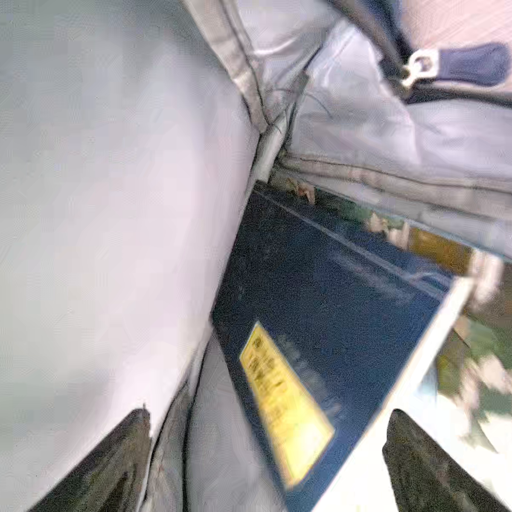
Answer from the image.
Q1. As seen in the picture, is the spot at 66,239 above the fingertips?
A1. Yes.

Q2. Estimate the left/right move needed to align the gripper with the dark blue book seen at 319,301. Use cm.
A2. 3.0 centimeters to the right.

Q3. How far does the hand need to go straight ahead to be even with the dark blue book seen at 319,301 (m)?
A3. 0.071 meters.

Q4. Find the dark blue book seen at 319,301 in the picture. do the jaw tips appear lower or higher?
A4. Lower.

